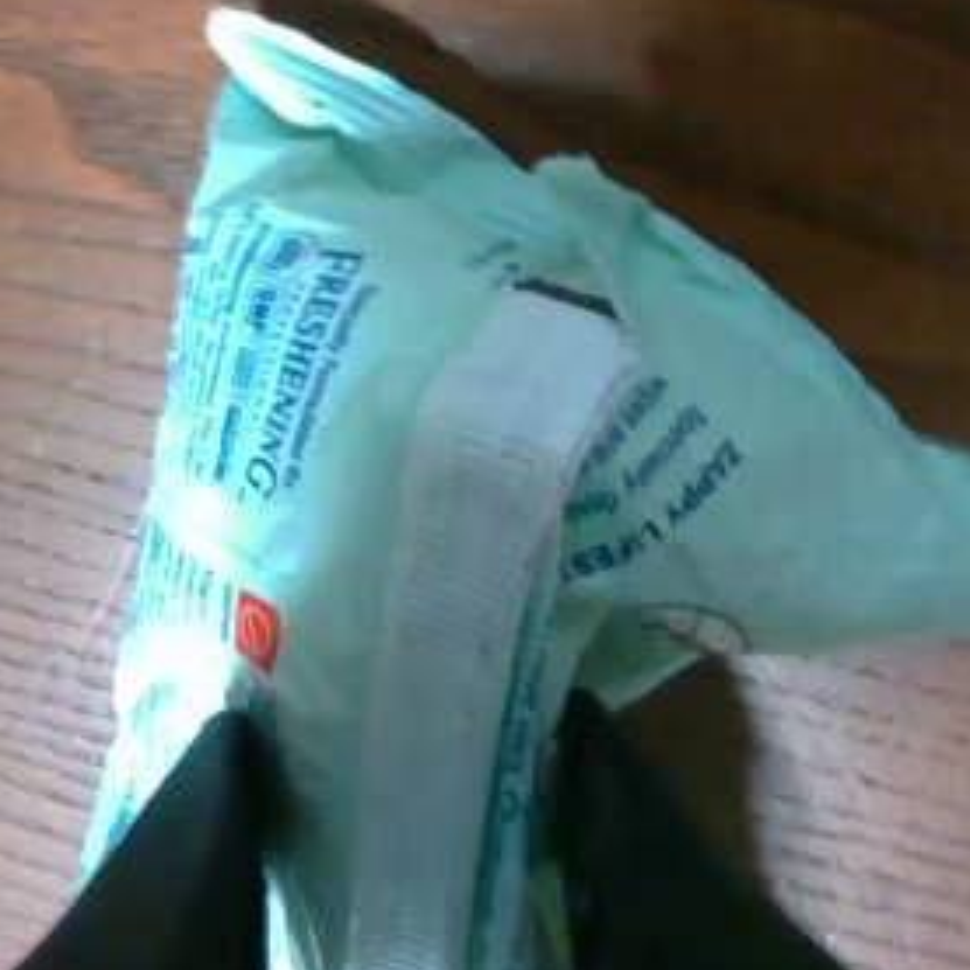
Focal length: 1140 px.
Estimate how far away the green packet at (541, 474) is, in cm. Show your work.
Physical size ~ 6.3 cm
Opposite edges: (270, 877), (701, 238)
Apparent size = sqrt((701 - 270)**2 + (877 - 238)**2) = 771 px
Depth = focal length * physical size / apparent size = 1140 * 6.3 / 771 = 9.3 cm
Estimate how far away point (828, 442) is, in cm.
9.0
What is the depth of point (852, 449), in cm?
9.1
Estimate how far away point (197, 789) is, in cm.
7.7
